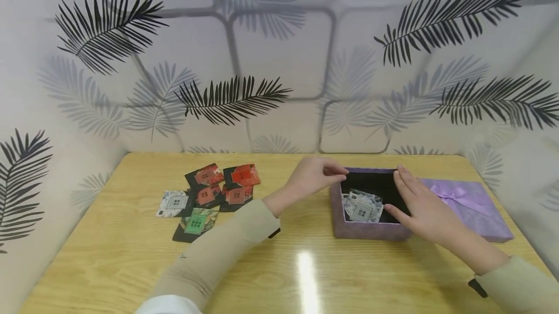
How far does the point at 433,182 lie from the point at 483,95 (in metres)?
0.238

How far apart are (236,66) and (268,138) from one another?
0.224 meters

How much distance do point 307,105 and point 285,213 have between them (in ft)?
0.953

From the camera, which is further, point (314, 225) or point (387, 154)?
point (387, 154)

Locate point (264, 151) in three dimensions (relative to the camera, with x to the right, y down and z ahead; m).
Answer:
(-0.040, -0.019, 0.663)

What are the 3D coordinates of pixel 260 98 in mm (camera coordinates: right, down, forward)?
(-42, -154, 536)

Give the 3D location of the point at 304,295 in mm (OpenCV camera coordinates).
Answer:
(49, 285, 420)

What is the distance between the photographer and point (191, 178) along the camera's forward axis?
0.612m

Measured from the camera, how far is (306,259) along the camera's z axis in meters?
0.458

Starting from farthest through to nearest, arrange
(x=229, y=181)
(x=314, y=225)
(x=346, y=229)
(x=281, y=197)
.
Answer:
(x=229, y=181) > (x=314, y=225) > (x=346, y=229) > (x=281, y=197)

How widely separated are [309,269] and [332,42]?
19.37 inches

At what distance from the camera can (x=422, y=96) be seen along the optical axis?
0.514m

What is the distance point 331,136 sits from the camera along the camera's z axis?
61.8 centimetres

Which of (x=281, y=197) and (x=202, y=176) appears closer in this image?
(x=281, y=197)

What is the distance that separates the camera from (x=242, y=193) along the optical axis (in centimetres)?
57.0

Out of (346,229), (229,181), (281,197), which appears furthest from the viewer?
(229,181)

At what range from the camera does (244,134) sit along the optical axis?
62.4cm

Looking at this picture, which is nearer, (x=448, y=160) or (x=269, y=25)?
(x=269, y=25)

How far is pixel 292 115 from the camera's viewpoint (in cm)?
56.7

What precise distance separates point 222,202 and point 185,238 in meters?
0.117

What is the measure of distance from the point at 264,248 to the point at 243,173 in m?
0.224

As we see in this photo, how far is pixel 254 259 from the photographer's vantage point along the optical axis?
461mm

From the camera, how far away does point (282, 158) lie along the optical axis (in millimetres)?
656
